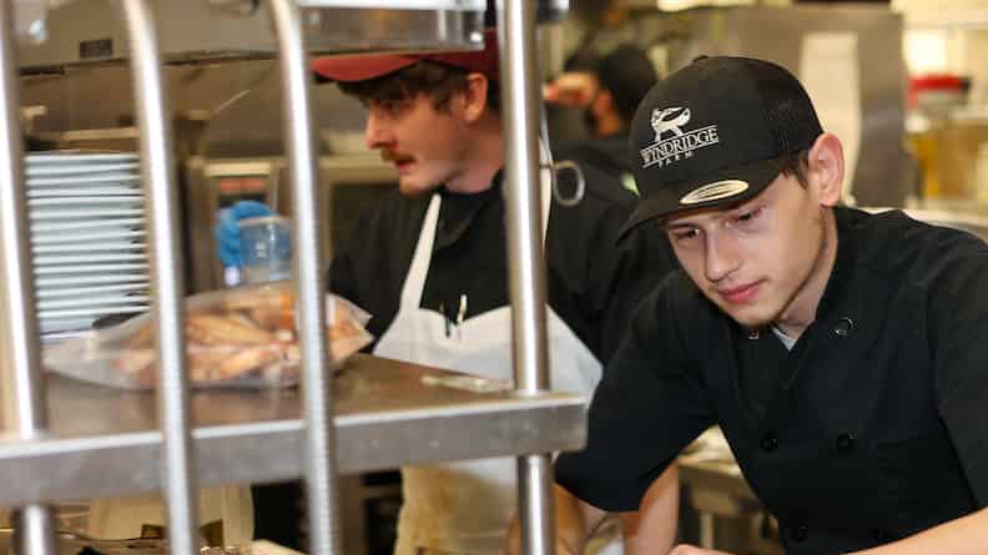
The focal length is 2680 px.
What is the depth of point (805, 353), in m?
2.808
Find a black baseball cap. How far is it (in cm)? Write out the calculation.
Pixel: (717, 134)
Opposite edges: (635, 180), (802, 87)
Size in the image = sqrt((802 - 635)^2 + (180 - 87)^2) = 191 px
Real size: about 18.4 cm
Distance = focal length * real size / size in the image = 2680 * 18.4 / 191 = 258.2 cm
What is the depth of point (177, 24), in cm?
216.6
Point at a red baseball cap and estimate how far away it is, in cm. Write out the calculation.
Pixel: (406, 59)
Opposite edges: (312, 70), (497, 54)
Size in the image = sqrt((497 - 312)^2 + (70 - 54)^2) = 186 px
Real size: about 22.1 cm
Distance = focal length * real size / size in the image = 2680 * 22.1 / 186 = 318.4 cm
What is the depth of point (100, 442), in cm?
176.3
